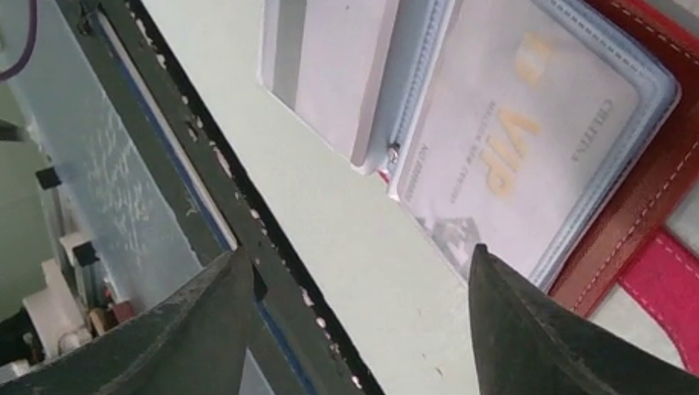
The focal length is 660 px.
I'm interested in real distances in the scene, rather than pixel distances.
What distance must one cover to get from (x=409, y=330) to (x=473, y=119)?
115mm

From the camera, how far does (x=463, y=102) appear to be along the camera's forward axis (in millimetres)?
172

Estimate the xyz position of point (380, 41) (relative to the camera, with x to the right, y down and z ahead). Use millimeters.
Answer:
(9, -44, 185)

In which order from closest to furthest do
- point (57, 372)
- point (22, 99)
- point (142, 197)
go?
point (57, 372)
point (142, 197)
point (22, 99)

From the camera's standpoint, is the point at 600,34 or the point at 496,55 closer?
the point at 600,34

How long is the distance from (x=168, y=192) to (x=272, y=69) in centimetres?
24.2

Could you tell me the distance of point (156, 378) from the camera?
0.08 m

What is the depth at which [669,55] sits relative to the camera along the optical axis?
0.13 meters

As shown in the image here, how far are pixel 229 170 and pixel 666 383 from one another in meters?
0.30

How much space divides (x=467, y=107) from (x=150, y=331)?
0.344 ft

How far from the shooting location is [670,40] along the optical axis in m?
0.13

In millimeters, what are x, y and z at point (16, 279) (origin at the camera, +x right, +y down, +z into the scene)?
(-981, 242, 1955)

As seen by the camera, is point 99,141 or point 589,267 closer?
point 589,267

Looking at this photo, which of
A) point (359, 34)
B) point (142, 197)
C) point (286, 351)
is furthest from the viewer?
point (142, 197)

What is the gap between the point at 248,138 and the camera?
1.065 feet

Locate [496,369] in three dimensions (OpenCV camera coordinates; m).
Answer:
(0.026, 0.031, 0.118)

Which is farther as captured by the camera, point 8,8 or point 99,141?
point 8,8

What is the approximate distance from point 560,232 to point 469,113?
0.04 m

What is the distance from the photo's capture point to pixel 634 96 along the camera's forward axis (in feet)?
0.42

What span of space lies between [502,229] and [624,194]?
3.7cm

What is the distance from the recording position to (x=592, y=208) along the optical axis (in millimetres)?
148

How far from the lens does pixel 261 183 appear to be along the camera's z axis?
1.084ft

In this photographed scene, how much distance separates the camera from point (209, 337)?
0.11 m
